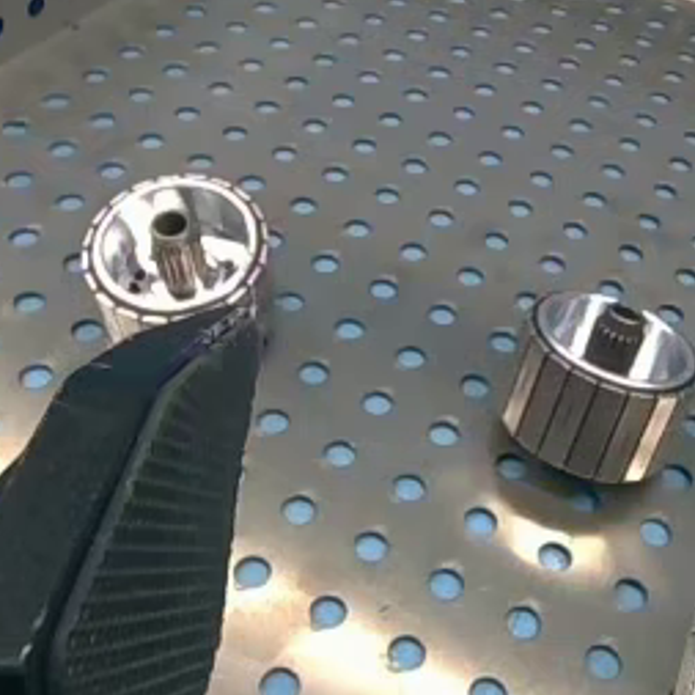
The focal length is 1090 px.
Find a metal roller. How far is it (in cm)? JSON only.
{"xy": [602, 380], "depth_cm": 20.9}
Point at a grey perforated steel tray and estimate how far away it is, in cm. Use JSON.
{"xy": [498, 59], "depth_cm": 35.9}
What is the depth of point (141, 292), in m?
0.236
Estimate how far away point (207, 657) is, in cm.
8.6
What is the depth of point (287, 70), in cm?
33.5
